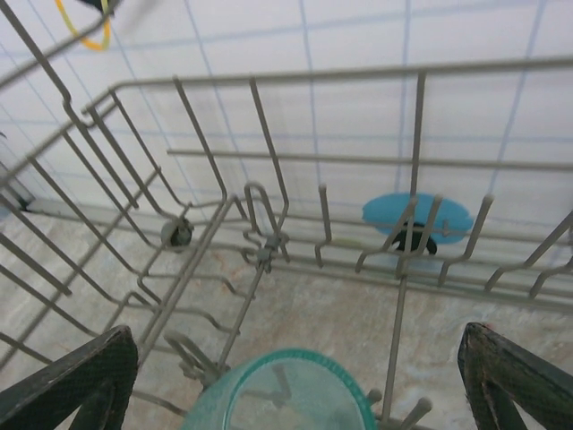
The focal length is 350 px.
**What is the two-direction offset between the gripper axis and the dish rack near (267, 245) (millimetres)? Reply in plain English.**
To center the dish rack near (267, 245) on the tool axis, the gripper moves 23 millimetres left and 78 millimetres down.

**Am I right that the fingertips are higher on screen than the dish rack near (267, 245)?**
No.

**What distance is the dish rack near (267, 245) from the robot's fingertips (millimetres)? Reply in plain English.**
The dish rack near (267, 245) lies roughly 199 millimetres from the fingertips.

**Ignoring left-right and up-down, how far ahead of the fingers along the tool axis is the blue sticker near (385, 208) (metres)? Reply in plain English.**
Ignoring sideways offset, the blue sticker near (385, 208) is ahead of the fingertips along the approach axis by 0.205 metres.

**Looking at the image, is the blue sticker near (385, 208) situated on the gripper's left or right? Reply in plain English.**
To reach the blue sticker near (385, 208), the hand has to go right.

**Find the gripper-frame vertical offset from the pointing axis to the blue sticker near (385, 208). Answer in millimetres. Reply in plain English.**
The up/down offset of the blue sticker near (385, 208) from the tool axis, in the gripper's frame, is 54 millimetres down.

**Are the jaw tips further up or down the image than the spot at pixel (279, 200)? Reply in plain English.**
In the image, the jaw tips appear further down.

